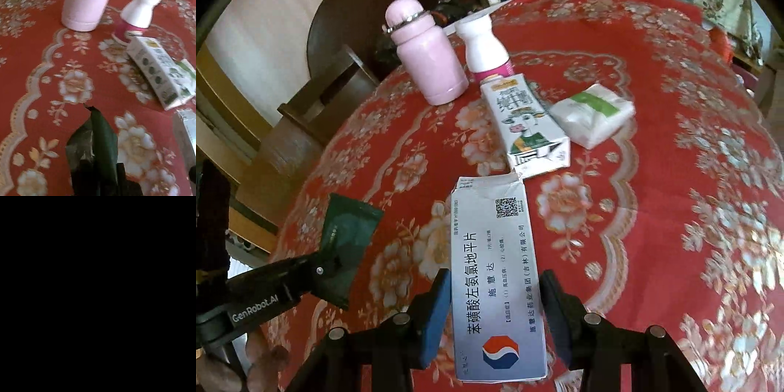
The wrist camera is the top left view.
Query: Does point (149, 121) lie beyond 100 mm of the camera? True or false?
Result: True.
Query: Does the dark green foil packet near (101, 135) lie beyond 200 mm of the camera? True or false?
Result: False.
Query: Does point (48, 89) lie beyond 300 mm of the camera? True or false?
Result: False.
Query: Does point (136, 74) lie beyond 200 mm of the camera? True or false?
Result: True.
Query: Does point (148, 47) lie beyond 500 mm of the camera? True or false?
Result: False.
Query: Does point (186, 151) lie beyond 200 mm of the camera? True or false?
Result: False.
